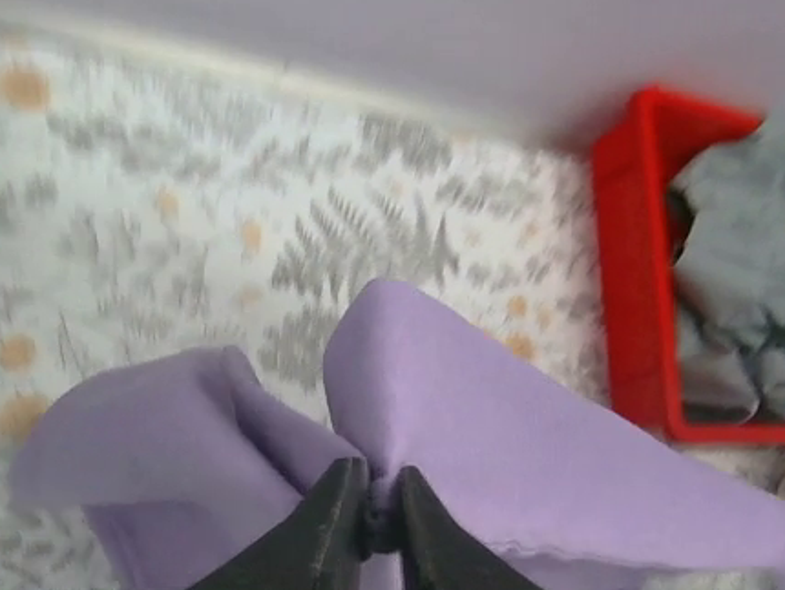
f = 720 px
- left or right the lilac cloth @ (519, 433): right
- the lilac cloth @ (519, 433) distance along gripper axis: 43 mm
